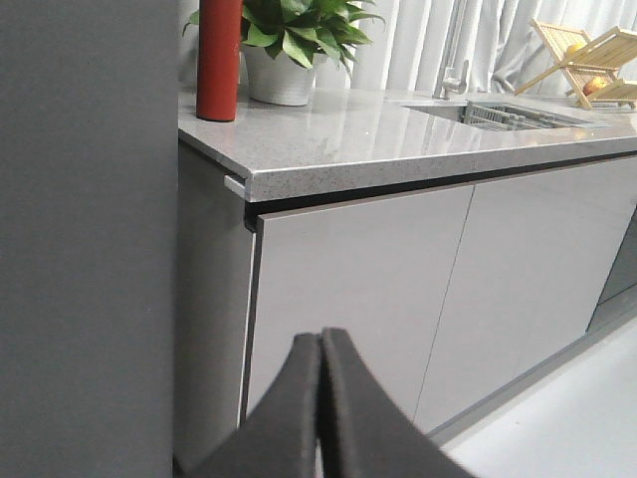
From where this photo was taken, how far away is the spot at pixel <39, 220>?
roughly 0.441 metres
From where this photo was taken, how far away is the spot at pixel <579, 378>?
roughly 1.727 metres
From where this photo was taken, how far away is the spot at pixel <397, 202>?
roughly 0.814 metres
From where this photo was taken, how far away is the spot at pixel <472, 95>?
roughly 1.792 metres
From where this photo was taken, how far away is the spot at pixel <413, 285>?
roughly 0.945 metres
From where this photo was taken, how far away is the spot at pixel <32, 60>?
roughly 0.382 metres
